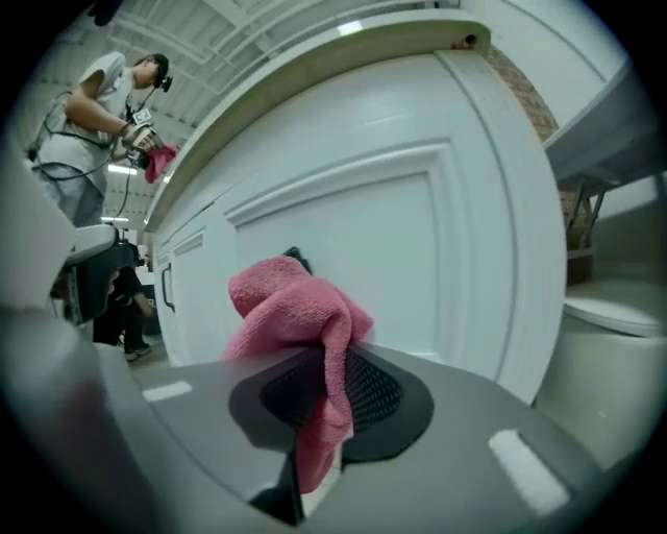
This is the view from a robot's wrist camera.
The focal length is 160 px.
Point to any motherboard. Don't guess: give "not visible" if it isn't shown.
not visible
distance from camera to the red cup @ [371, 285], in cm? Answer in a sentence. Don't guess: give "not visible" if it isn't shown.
not visible
